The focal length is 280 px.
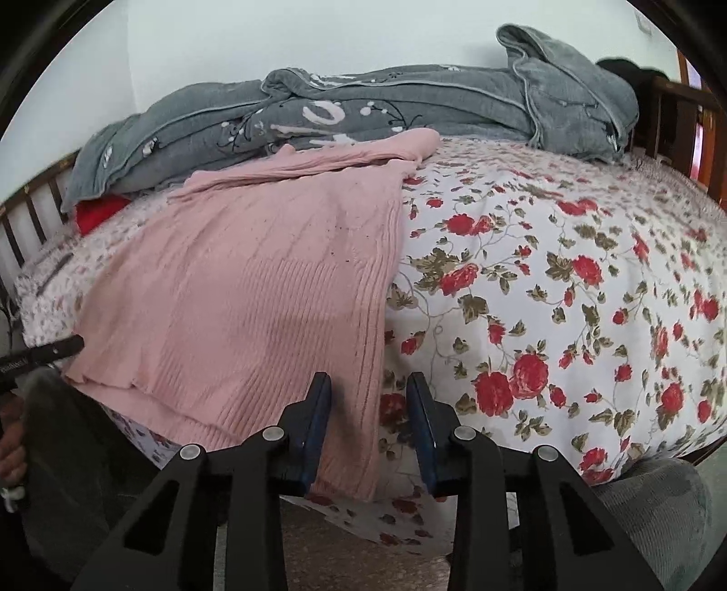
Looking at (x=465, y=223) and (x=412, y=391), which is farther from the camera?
(x=465, y=223)

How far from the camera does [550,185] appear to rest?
19.6 cm

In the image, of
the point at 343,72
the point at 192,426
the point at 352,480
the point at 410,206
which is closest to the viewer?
the point at 352,480

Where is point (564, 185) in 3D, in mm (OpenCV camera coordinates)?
(192, -122, 205)

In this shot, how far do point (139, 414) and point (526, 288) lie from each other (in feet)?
0.777

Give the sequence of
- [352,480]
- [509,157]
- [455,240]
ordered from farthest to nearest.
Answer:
1. [509,157]
2. [455,240]
3. [352,480]

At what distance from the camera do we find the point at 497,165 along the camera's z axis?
0.238 meters

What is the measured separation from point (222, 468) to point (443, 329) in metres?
0.107

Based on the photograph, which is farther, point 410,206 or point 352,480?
point 410,206

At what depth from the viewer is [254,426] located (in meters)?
0.111

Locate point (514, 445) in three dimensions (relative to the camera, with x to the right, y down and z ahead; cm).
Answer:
(6.2, 5.7, 9.8)

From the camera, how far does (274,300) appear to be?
0.145 meters

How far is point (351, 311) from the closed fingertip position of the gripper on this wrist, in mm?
37

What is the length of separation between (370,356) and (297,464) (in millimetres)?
59

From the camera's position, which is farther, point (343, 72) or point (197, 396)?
point (343, 72)

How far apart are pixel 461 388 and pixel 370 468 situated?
0.167 ft

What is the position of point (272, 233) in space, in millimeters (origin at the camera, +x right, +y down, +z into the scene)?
(-67, -53, 181)

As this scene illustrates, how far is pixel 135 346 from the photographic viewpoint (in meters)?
0.148

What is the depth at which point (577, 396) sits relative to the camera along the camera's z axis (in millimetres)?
100

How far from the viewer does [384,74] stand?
20.82 inches

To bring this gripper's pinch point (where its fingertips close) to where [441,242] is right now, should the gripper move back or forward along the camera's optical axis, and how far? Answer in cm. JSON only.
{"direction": "forward", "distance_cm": 2.4}

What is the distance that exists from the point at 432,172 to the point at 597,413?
24.1 centimetres

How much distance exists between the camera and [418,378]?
4.20 inches

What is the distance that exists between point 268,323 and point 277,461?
0.280ft

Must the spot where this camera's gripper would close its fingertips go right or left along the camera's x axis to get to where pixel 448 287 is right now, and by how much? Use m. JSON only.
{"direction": "right", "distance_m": 0.039}

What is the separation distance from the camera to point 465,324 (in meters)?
0.127

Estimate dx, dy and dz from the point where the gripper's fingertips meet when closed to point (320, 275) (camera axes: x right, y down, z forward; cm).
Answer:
(-2.7, -5.5, 2.0)
